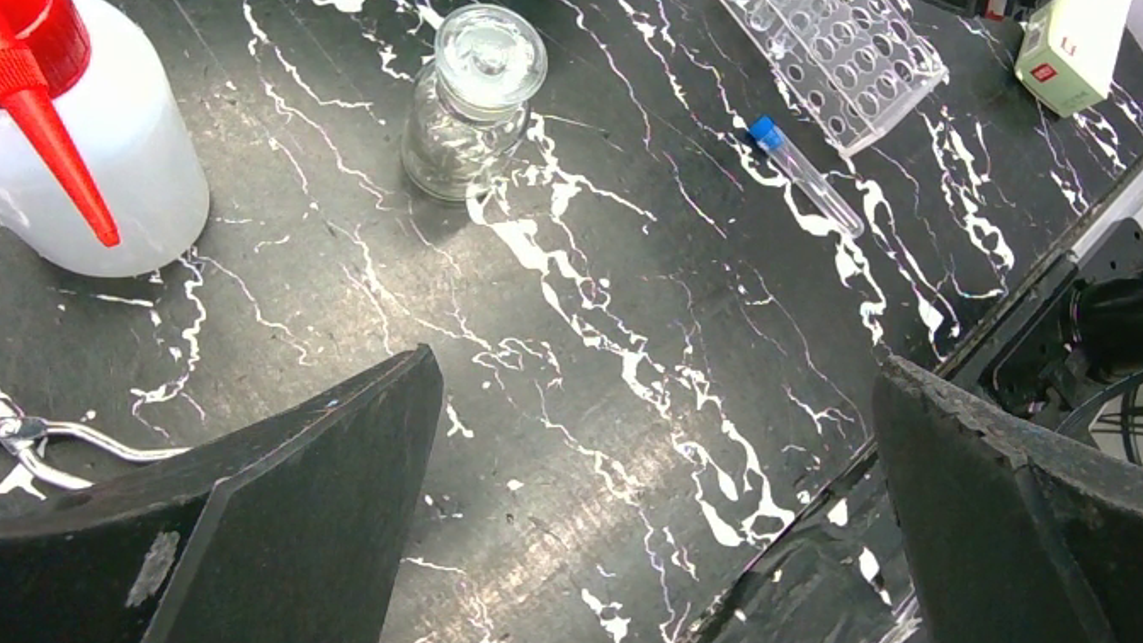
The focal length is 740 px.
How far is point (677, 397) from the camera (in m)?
0.344
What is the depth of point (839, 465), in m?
0.371
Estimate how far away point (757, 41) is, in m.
0.417
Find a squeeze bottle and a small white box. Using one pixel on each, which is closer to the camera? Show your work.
Squeeze bottle: pixel (77, 165), depth ≈ 15.2 cm
Small white box: pixel (1079, 22), depth ≈ 49.7 cm
Depths: 15.2 < 49.7
Answer: squeeze bottle
